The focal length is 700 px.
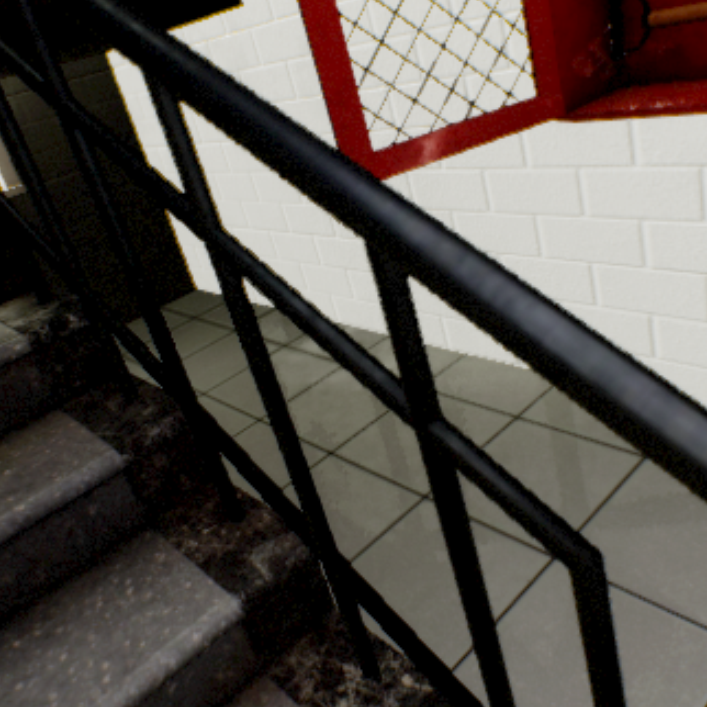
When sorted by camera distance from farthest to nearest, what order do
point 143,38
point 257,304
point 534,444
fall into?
point 257,304 → point 534,444 → point 143,38

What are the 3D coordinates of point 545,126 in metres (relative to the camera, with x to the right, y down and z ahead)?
(0.63, -0.74, 2.22)

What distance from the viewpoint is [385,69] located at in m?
2.62

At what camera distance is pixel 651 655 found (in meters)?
1.61

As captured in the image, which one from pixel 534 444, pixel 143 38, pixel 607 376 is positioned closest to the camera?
pixel 607 376

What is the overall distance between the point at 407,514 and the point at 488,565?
0.36 m

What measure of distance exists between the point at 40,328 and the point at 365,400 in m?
1.69

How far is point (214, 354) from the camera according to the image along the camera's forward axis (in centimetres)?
384

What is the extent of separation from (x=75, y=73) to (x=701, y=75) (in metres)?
3.65

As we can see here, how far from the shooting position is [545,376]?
50 centimetres

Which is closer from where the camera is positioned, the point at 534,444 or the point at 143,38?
the point at 143,38

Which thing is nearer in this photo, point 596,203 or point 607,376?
point 607,376

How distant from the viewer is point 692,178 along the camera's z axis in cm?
194

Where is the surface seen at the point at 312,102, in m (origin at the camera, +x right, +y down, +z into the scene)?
(-0.17, -1.11, 3.04)

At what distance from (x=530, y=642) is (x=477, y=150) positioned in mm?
1618

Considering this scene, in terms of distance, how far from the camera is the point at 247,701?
1.16 m

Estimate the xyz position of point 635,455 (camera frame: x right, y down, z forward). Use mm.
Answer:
(898, 320, 2206)

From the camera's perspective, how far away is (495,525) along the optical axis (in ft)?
6.92

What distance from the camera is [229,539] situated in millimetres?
1249

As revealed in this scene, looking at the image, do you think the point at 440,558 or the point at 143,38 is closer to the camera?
the point at 143,38

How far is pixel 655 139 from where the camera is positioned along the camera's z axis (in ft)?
6.45

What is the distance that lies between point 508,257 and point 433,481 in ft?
6.74

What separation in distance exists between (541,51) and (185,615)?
1.50 metres
